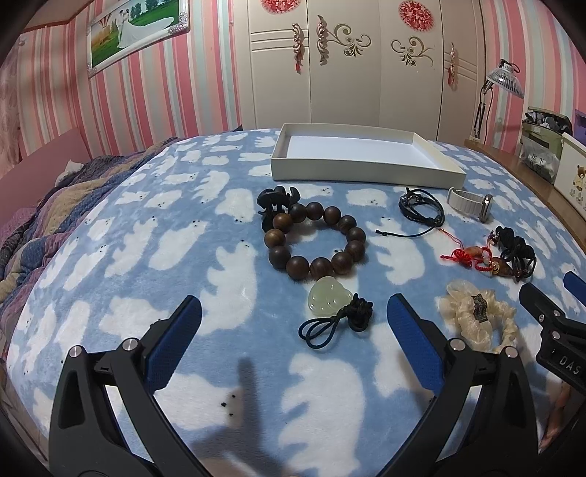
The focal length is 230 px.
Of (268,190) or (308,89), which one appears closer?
(268,190)

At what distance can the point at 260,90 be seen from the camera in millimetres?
1110

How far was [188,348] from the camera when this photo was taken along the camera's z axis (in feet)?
0.466

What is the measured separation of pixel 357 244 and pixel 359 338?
88 mm

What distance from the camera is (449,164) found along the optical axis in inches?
13.83

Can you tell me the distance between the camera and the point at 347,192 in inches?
12.13

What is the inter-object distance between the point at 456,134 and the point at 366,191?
1.337 metres

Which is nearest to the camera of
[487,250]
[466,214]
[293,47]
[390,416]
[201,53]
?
[390,416]

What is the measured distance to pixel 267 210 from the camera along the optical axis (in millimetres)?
239

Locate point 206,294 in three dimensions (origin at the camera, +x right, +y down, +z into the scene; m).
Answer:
(-0.075, 0.051, 0.183)

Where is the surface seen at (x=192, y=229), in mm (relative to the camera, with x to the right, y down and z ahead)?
(-120, -7, 251)

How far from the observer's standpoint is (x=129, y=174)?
1.089m

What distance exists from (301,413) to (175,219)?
260mm

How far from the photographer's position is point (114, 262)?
20.6 centimetres

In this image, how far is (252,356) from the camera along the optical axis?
0.459ft

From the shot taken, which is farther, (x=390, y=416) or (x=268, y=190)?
(x=268, y=190)

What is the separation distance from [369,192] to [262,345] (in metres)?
0.251

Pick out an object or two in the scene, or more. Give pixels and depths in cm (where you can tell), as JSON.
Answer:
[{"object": "white tray", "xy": [366, 173], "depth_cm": 32.1}, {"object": "black braided cords", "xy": [421, 209]}, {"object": "cream scrunchie", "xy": [478, 317]}, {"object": "brown bead bracelet", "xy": [317, 247]}, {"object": "pale green pendant", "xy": [329, 301], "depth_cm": 17.1}, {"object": "blue bear-print blanket", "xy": [147, 257], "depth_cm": 21.4}]
